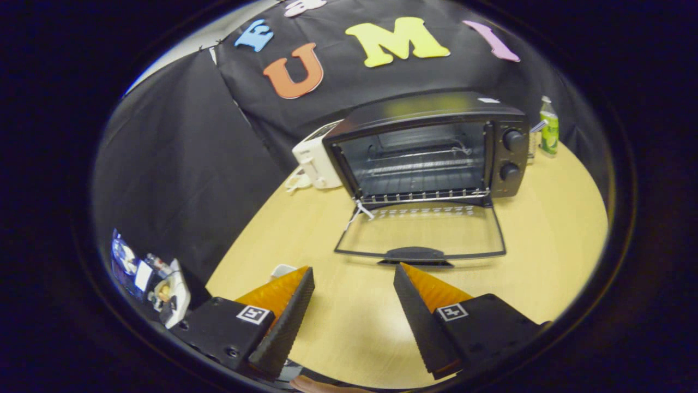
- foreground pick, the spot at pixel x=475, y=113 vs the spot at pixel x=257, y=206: the spot at pixel x=475, y=113
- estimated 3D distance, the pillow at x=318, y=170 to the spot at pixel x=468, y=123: no pillow in this image
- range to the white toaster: 41.8 cm
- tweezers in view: false
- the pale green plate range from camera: no pale green plate in view
